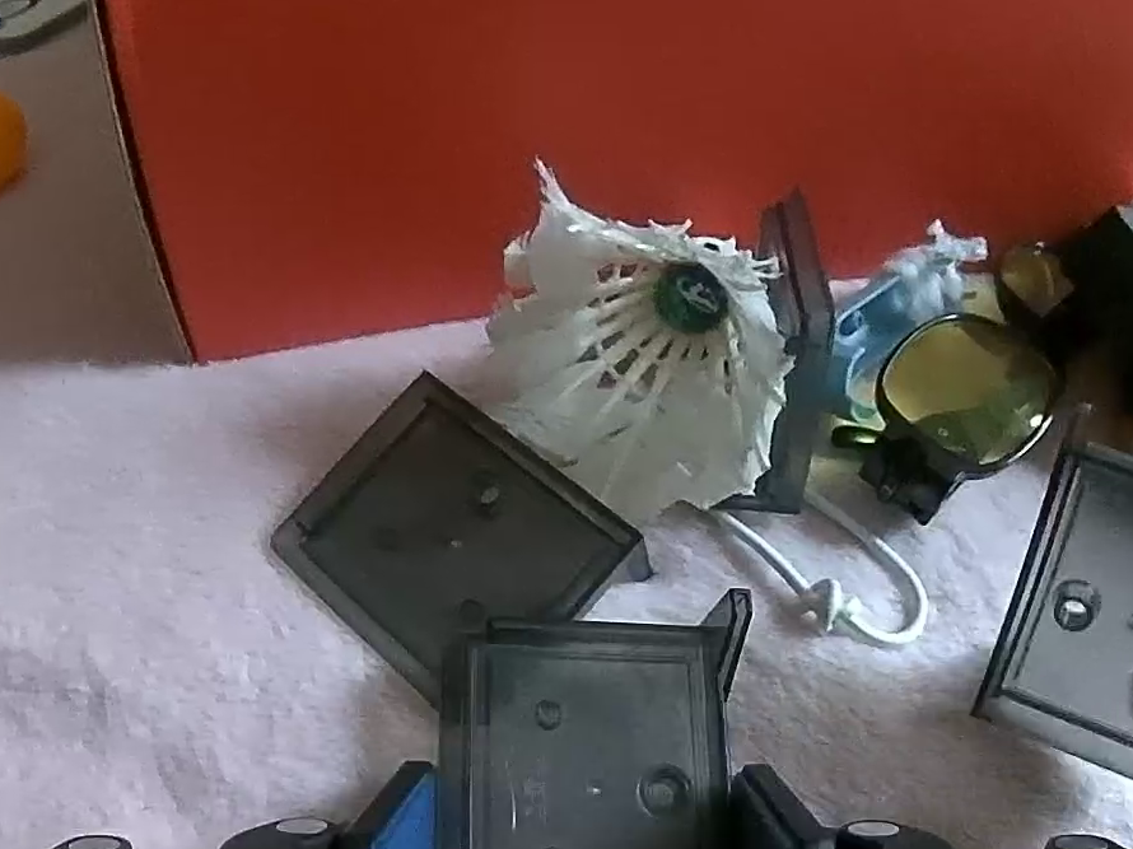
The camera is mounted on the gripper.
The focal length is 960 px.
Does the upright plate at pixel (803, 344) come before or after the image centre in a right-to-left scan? before
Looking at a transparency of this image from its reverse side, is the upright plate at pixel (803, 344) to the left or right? left
